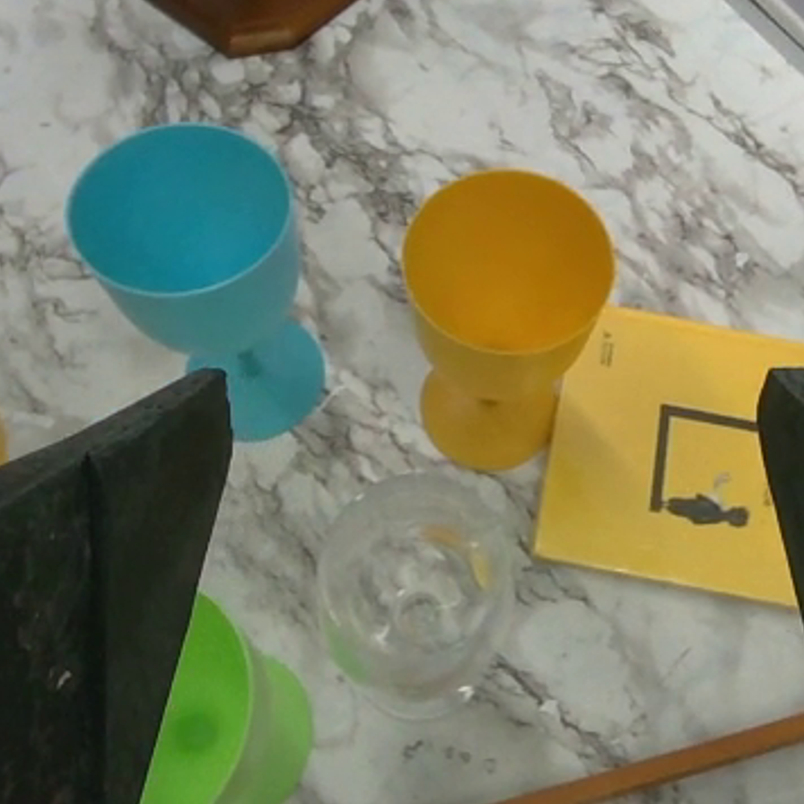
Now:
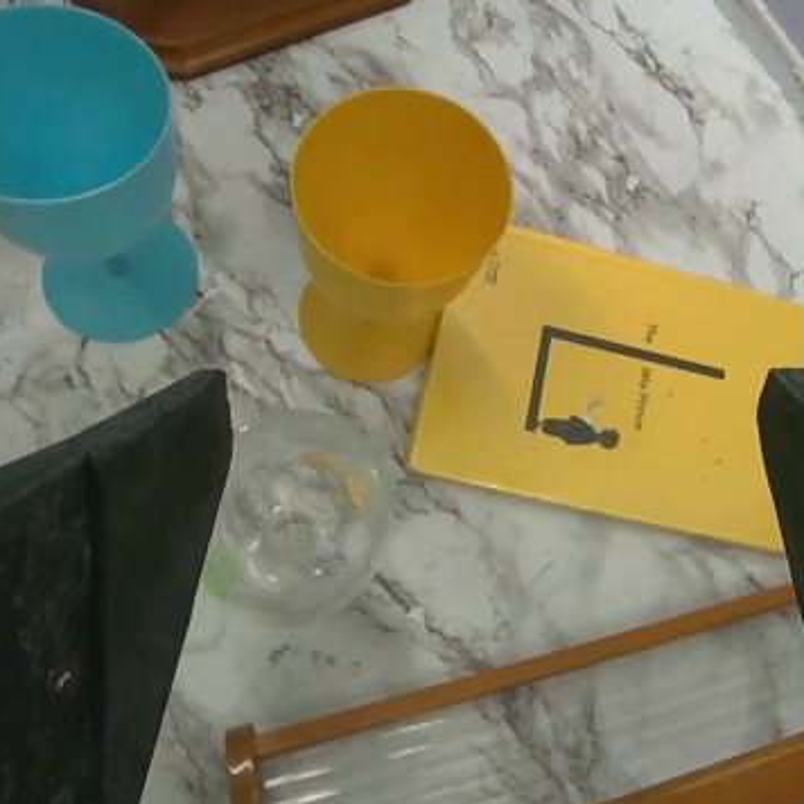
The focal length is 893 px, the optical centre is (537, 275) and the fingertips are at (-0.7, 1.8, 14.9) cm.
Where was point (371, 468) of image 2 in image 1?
[494, 545]
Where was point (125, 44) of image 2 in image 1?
[249, 152]
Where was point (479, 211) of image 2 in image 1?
[582, 276]
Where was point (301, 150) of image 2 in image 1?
[410, 234]
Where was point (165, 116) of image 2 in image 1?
[286, 215]
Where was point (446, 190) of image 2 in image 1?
[551, 268]
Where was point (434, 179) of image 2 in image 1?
[540, 258]
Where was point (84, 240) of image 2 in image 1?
[218, 331]
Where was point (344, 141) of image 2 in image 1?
[449, 222]
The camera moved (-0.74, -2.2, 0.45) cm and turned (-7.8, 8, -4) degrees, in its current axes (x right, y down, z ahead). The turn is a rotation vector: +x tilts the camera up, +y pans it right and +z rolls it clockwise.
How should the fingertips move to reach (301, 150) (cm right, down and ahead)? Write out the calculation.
Match in image 1: (410, 234)
Lens distortion: small
Without the rotation = (410, 234) rotated by (7.8, -8, 4) degrees = (284, 94)
Parallax in y = 94 − 150 = -56 px
Pixels from centre = 94 − 275 = -181 px
Depth = (focal length × move down − pixels from centre × move ahead) ÷ parallax = (893 × (-2.2) − (-181) × 0.45) ÷ (-56) = (-1964.6 − (-81.45)) ÷ (-56) = -1883.15 ÷ (-56) = 33.6 cm
Right of the camera = (x − centre x) × depth ÷ focal length = (301 − 537) × 33.6 ÷ 893 = -8.9 cm
Down from the camera = (y − centre y) × depth ÷ focal length = (150 − 275) × 33.6 ÷ 893 = -4.7 cm
Offset = (right, down, depth) − fingertips = (-8.9, -4.7, 33.6) − (-0.7, 1.8, 14.9) = (-8.2, -6.5, 18.7) cm
Would the fingertips close on that exact spot? no
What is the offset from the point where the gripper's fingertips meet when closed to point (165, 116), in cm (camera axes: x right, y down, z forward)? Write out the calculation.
Match in image 1: (286, 215)
Lens distortion: small
Without the rotation = (286, 215) rotated by (7.8, -8, 4) degrees = (148, 61)
Parallax in y = 61 − 116 = -55 px
Pixels from centre = 61 − 275 = -214 px
Depth = (focal length × move down − pixels from centre × move ahead) ÷ parallax = (893 × (-2.2) − (-214) × 0.45) ÷ (-55) = (-1964.6 − (-96.3)) ÷ (-55) = -1868.3 ÷ (-55) = 34.0 cm
Right of the camera = (x − centre x) × depth ÷ focal length = (165 − 537) × 34.0 ÷ 893 = -14.2 cm
Down from the camera = (y − centre y) × depth ÷ focal length = (116 − 275) × 34.0 ÷ 893 = -6.1 cm
Offset = (right, down, depth) − fingertips = (-14.2, -6.1, 34.0) − (-0.7, 1.8, 14.9) = (-13.5, -7.9, 19.1) cm
Would the fingertips close on that exact spot? no
